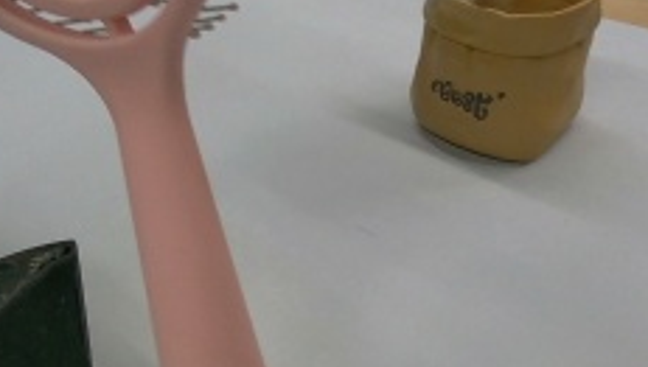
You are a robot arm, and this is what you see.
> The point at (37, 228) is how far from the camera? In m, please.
0.300
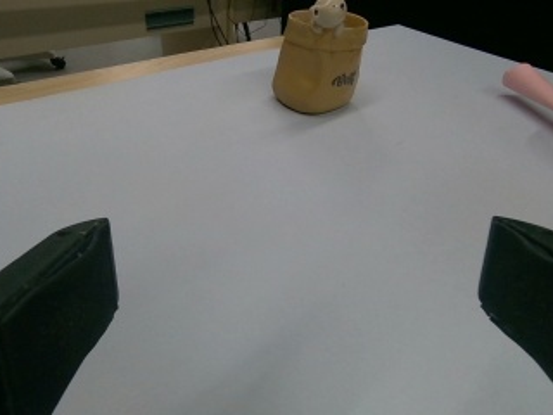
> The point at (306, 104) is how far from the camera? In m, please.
0.352
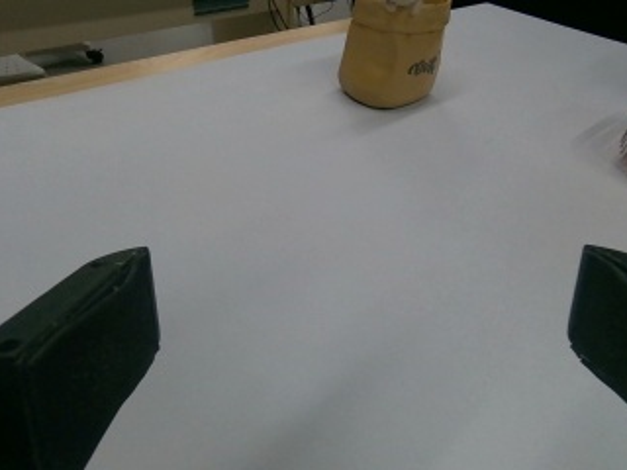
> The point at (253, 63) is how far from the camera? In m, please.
0.410
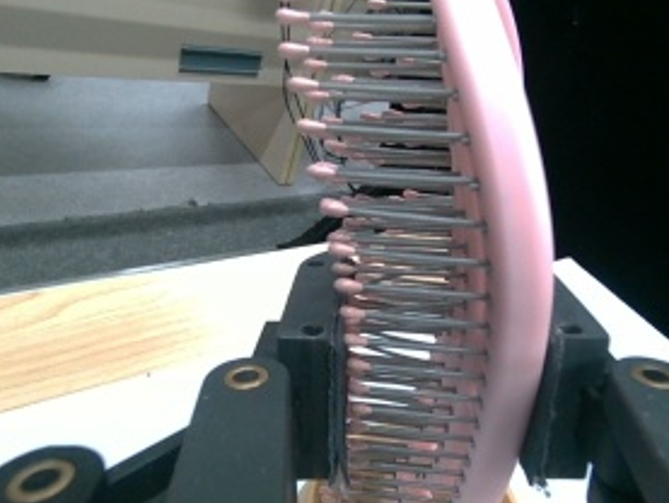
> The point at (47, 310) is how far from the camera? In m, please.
0.307
